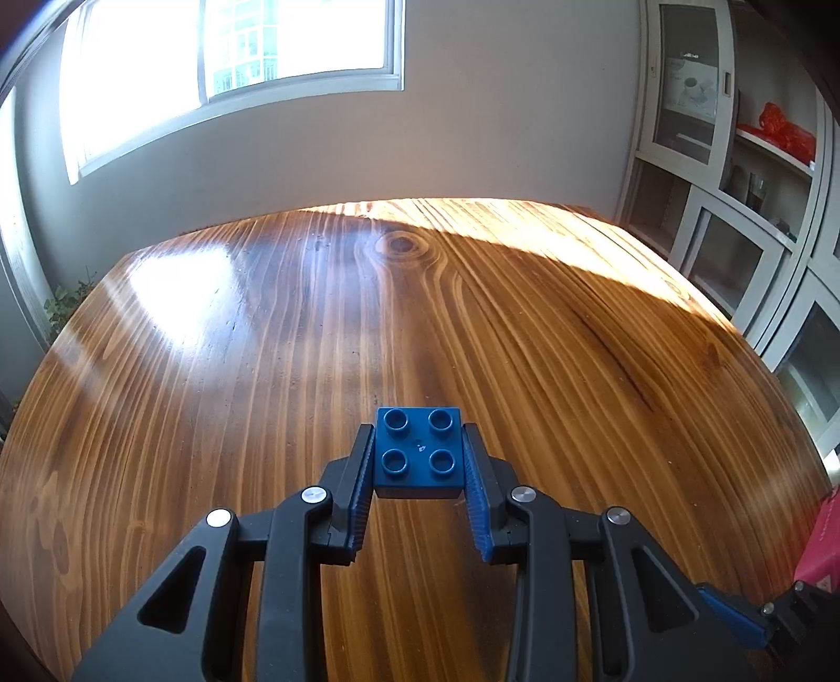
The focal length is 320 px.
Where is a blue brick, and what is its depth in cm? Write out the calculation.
Pixel: (418, 458)
Edge pixels: (418, 407), (418, 498)
Size in pixels = 498 - 407 = 91 px
Real size ~ 3.2 cm
Depth = focal length * real size / size in pixels = 320 * 3.2 / 91 = 11.3 cm
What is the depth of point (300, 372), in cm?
22.2
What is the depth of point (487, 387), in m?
0.21
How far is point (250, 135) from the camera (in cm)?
74.2
